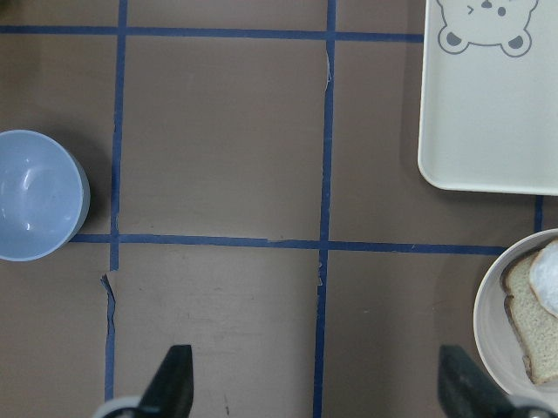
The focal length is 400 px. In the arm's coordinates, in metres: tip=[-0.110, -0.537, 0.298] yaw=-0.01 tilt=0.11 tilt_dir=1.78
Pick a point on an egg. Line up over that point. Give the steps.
Egg: at (543, 273)
Spot straight below the gripper: (299, 261)
Offset right in the image ~ 0.263 m
Offset up in the image ~ -0.014 m
Image right, in the arm's axes = (cos(yaw), sin(yaw)) = (cos(-0.01), sin(-0.01)) = (1.000, -0.010)
Image up, in the arm's axes = (-sin(yaw), cos(yaw)) = (0.010, 1.000)
Move = offset right * image right + offset up * image up = 0.263 * (1.000, -0.010) + (-0.014) * (0.010, 1.000) = (0.263, -0.017) m
Target = tip + move = (-0.110, -0.537) + (0.263, -0.017) = (0.153, -0.554) m
Length of the move = sqrt(0.263**2 + (-0.017)**2) = 0.264 m
Lined up already (within 0.02 m)? 0.264 >= 0.02, so no
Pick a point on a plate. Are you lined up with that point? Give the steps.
Plate: at (499, 347)
Spot straight below the gripper: (299, 261)
Offset right in the image ~ 0.223 m
Offset up in the image ~ -0.099 m
Image right, in the arm's axes = (cos(yaw), sin(yaw)) = (cos(-0.01), sin(-0.01)) = (1.000, -0.010)
Image up, in the arm's axes = (-sin(yaw), cos(yaw)) = (0.010, 1.000)
Move = offset right * image right + offset up * image up = 0.223 * (1.000, -0.010) + (-0.099) * (0.010, 1.000) = (0.222, -0.101) m
Target = tip + move = (-0.110, -0.537) + (0.222, -0.101) = (0.112, -0.638) m
Length of the move = sqrt(0.222**2 + (-0.101)**2) = 0.244 m
Lined up (within 0.02 m)? 0.244 >= 0.02, so no
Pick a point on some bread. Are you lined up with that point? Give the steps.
Bread: at (535, 326)
Spot straight below the gripper: (299, 261)
Offset right in the image ~ 0.259 m
Offset up in the image ~ -0.072 m
Image right, in the arm's axes = (cos(yaw), sin(yaw)) = (cos(-0.01), sin(-0.01)) = (1.000, -0.010)
Image up, in the arm's axes = (-sin(yaw), cos(yaw)) = (0.010, 1.000)
Move = offset right * image right + offset up * image up = 0.259 * (1.000, -0.010) + (-0.072) * (0.010, 1.000) = (0.258, -0.075) m
Target = tip + move = (-0.110, -0.537) + (0.258, -0.075) = (0.148, -0.612) m
Length of the move = sqrt(0.258**2 + (-0.075)**2) = 0.269 m
Lined up (within 0.02 m)? 0.269 >= 0.02, so no
